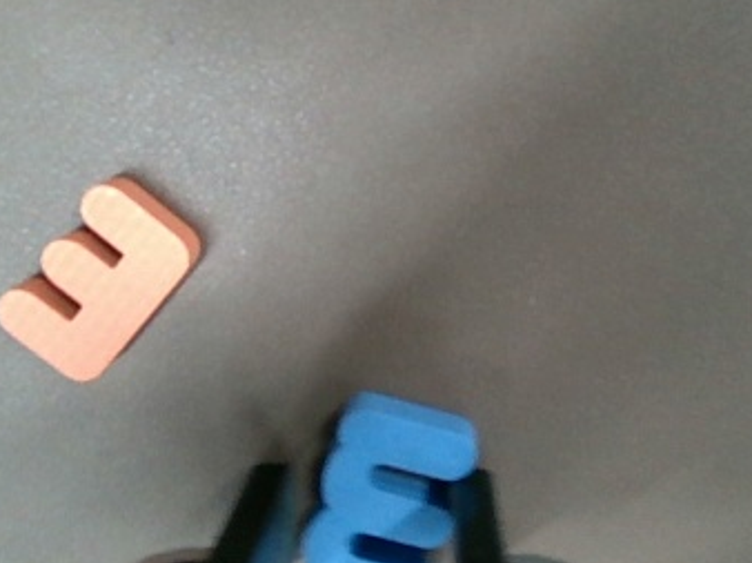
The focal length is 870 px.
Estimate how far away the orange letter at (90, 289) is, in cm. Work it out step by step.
Real span ≈ 3.3 cm
Edges: (38, 354), (162, 202)
Span in the image = √((162 − 38)² + (354 − 202)²) = 196 px
Depth = focal length × real span / span in the image = 870 × 3.3 / 196 = 14.6 cm
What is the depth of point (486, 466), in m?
0.158
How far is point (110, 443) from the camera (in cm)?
15.6
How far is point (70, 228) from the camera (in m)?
0.147
